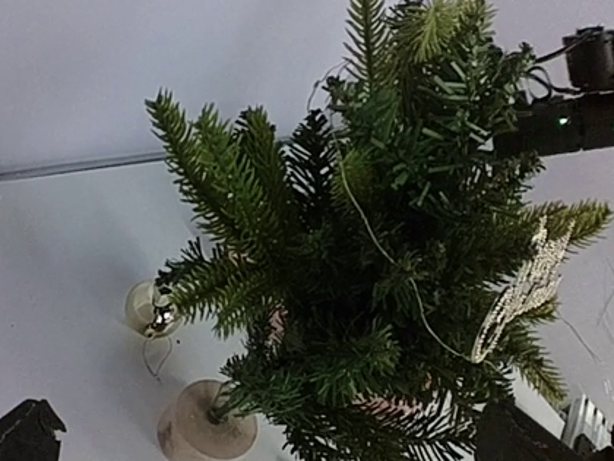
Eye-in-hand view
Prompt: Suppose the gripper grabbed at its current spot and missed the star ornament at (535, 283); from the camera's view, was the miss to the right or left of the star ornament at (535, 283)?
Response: left

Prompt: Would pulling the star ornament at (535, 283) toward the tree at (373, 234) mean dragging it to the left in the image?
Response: yes

